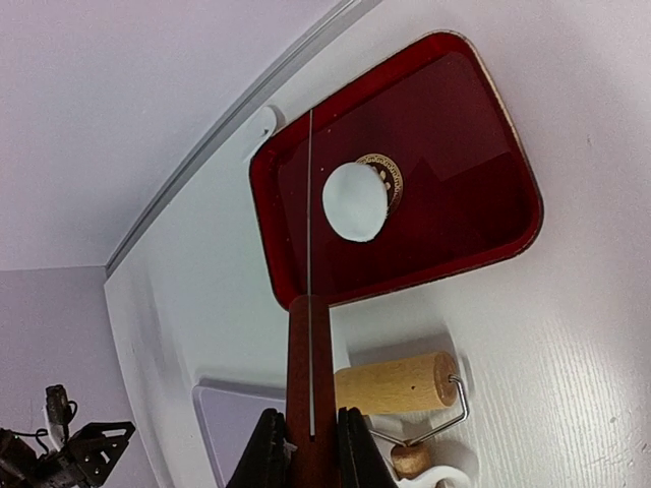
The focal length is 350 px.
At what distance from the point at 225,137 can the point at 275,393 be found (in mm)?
322

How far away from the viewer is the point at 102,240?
2.245 ft

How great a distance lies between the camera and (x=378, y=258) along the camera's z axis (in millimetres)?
272

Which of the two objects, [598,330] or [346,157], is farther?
[346,157]

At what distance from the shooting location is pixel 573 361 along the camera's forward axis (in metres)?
0.176

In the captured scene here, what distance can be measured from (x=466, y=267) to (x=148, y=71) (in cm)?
37.1

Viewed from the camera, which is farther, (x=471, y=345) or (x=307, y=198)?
(x=307, y=198)

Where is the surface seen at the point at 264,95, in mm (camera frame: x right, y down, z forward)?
(-62, -175, 381)

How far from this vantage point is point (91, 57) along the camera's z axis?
27.2 centimetres

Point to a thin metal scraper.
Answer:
[310, 372]

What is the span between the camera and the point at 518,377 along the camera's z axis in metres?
0.200

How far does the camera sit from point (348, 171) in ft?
0.928

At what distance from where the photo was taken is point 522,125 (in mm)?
196

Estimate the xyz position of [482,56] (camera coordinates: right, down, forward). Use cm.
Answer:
(11.8, -13.6, 20.8)

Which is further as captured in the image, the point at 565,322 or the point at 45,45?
the point at 45,45

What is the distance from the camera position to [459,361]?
0.754 feet

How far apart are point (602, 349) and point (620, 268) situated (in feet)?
0.169

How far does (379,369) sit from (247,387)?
8.52 inches
